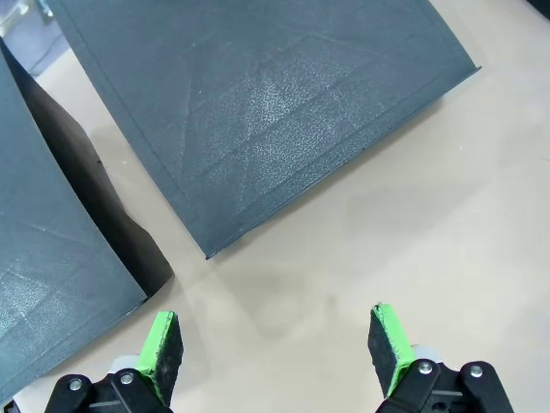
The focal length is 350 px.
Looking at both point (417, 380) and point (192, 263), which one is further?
point (192, 263)

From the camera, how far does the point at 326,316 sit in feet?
0.786

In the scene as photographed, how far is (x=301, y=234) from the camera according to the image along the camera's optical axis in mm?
251

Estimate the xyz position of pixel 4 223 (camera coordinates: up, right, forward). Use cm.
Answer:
(-1.0, -18.6, 18.9)

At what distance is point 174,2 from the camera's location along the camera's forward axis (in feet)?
0.614

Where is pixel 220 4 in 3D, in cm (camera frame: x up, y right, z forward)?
(12.5, -3.2, 18.9)

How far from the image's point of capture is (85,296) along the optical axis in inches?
7.66

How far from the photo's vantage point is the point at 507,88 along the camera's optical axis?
0.810ft

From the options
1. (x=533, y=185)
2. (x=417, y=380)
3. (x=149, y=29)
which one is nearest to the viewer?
(x=417, y=380)

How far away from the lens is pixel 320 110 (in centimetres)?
19.5

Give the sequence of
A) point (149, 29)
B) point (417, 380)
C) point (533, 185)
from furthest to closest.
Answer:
point (533, 185)
point (149, 29)
point (417, 380)

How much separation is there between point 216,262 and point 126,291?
0.077 meters

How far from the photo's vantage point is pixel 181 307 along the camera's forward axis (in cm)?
25.3

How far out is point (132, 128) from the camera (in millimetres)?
191

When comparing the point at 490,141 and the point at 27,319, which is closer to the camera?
the point at 27,319

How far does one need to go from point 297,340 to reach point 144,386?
168mm

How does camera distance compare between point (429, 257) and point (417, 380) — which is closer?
point (417, 380)

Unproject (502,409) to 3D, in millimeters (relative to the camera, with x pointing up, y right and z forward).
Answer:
(-55, 64, 70)

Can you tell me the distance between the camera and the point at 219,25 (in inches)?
7.46

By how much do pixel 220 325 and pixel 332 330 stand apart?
82 millimetres

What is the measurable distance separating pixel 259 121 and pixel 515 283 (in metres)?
0.227

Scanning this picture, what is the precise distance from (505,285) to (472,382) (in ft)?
0.613
